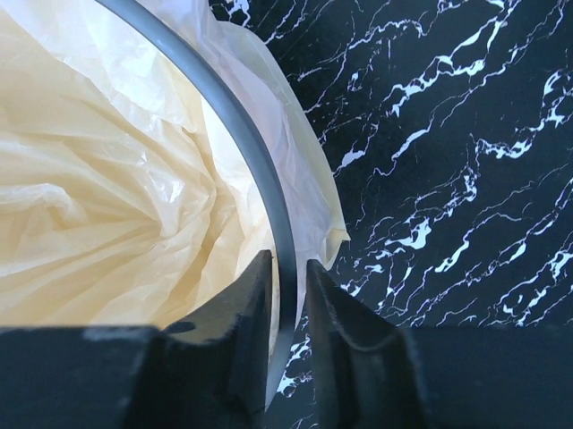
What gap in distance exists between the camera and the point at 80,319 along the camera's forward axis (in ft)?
0.799

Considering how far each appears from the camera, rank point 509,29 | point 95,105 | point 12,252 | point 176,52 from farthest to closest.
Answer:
point 509,29 > point 95,105 > point 12,252 > point 176,52

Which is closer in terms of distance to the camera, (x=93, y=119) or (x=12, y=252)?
(x=12, y=252)

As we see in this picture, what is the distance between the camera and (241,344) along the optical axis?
0.215ft

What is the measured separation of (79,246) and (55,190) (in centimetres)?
4.6

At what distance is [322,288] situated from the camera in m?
0.104

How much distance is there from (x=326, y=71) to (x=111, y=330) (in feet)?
1.232

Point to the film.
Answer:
(108, 197)

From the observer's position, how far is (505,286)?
43.9cm

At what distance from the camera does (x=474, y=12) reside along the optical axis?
36.0 centimetres

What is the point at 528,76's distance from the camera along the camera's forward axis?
378mm

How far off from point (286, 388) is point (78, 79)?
414mm

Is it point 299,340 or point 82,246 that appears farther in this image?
point 299,340

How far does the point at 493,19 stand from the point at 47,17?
40.2cm

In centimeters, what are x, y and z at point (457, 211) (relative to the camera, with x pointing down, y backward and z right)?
(-0.8, -41.2, 19.8)

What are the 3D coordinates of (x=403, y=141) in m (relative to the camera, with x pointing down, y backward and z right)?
(-0.085, -0.389, 0.126)

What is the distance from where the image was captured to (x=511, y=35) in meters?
0.367

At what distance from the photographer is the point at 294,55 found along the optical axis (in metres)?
0.361
